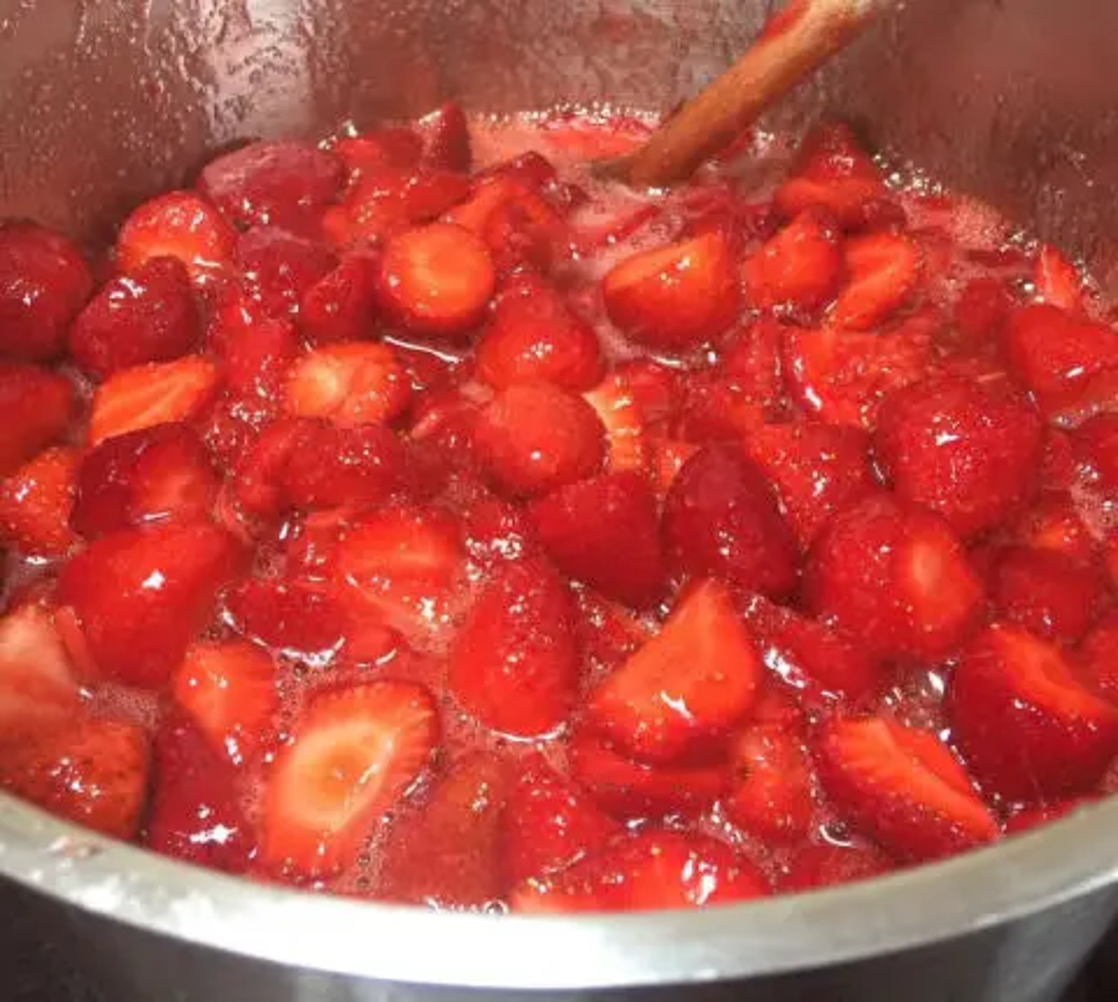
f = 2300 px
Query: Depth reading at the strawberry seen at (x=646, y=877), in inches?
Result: Approx. 13.7 in
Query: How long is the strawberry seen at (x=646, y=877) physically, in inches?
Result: Approx. 1.5 in
